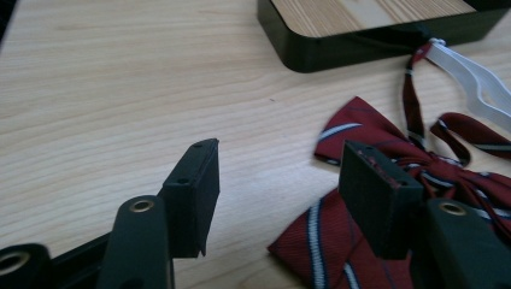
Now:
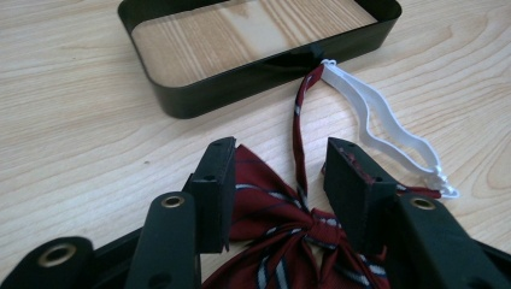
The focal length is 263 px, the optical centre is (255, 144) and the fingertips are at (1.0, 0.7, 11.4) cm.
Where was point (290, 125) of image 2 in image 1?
[398, 91]
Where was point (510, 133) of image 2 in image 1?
out of view
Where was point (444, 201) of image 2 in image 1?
out of view
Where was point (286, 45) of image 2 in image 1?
[392, 23]
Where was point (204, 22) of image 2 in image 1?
[319, 1]
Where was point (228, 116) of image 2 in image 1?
[340, 76]
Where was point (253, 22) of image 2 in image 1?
[363, 5]
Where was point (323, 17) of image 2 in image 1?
[428, 8]
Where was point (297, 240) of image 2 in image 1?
[415, 173]
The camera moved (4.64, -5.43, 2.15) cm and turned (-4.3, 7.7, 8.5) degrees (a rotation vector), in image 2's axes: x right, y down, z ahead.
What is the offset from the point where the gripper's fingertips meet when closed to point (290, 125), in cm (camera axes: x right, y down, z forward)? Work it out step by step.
Same point in image 1: (398, 91)
Lens distortion: small
Corrected for the turn = (398, 91) rotated by (4.3, -7.7, -8.5) degrees = (347, 57)
Shift in y = 57 - 125 = -68 px
Pixels from centre = 57 - 144 = -87 px
Depth = (focal length × move down - pixels from centre × move ahead) / shift = (263 × (-5.43) - (-87) × 2.15) / (-68) = (-1428.09 - (-187.05)) / (-68) = -1241.04 / (-68) = 18.3 cm
Right of the camera = (x - centre x) × depth / focal length = (290 - 255) × 18.3 / 263 = 2.4 cm
Down from the camera = (y - centre y) × depth / focal length = (125 - 144) × 18.3 / 263 = -1.3 cm
Offset = (right, down, depth) - fingertips = (2.4, -1.3, 18.3) - (1.0, 0.7, 11.4) = (1.4, -2.0, 6.9) cm
If I closed now, would that point be between the fingertips? no
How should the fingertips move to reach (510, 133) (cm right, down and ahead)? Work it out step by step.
Same point in image 1: out of view, so can't triangulate
Depth by eye ≈ 18.6 cm
Right of the camera ≈ 18.2 cm
Down from the camera ≈ -0.8 cm
Offset = (right, down, depth) - fingertips = (18.2, -0.8, 18.6) - (1.0, 0.7, 11.4) = (17.2, -1.5, 7.2) cm
If I closed now, would that point be between the fingertips? no
